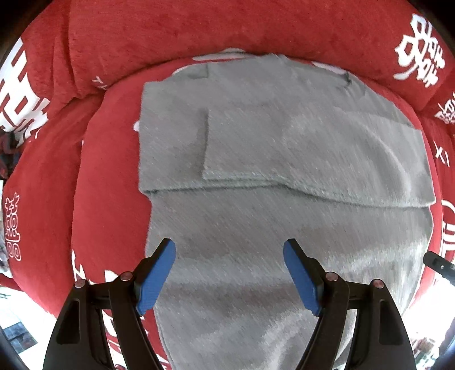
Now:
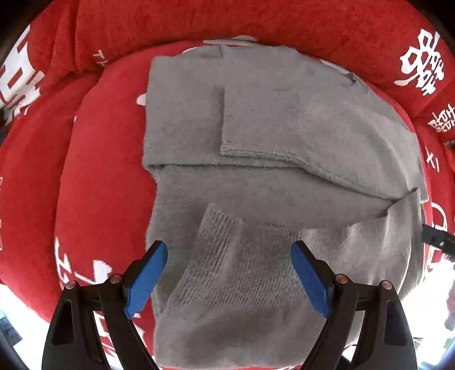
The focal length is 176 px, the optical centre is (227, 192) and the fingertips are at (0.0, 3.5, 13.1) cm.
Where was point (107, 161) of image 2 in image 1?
[110, 185]
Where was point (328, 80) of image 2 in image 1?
[320, 85]
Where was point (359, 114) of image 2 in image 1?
[352, 120]
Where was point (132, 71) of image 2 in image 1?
[129, 96]
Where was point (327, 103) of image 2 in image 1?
[315, 113]
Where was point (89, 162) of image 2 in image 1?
[95, 185]
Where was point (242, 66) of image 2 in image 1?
[228, 83]
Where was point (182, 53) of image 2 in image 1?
[171, 75]
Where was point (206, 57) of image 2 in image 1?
[193, 77]
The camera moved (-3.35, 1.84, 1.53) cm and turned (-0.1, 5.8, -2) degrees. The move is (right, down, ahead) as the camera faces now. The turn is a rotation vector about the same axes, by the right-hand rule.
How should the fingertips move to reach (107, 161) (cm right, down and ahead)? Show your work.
Match in image 1: (110, 185)
Lens distortion: large, but it has little effect on this depth
Without the rotation = (110, 185) rotated by (0.1, -5.8, 2) degrees = (83, 179)
Shift in x = 83 - 107 = -24 px
Pixels from centre = 83 - 227 = -144 px
Depth = (focal length × move right - pixels from centre × move ahead) / shift = (176 × (-3.35) - (-144) × 1.53) / (-24) = (-589.6 - (-220.32)) / (-24) = -369.28 / (-24) = 15.4 cm
Right of the camera ≈ -12.8 cm
Down from the camera ≈ -3.3 cm
Offset = (right, down, depth) - fingertips = (-12.8, -3.3, 15.4) - (0.0, 3.5, 13.1) = (-12.8, -6.8, 2.3) cm
Is that point where the fingertips would close? no
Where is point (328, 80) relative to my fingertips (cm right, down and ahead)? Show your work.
Match in image 1: (320, 85)
Lens distortion: too large to triangulate
Depth ≈ 19.7 cm
Right of the camera ≈ 15.7 cm
Down from the camera ≈ -17.3 cm
Offset = (right, down, depth) - fingertips = (15.7, -17.3, 19.7) - (0.0, 3.5, 13.1) = (15.7, -20.8, 6.6) cm
Is that point where the fingertips would close? no
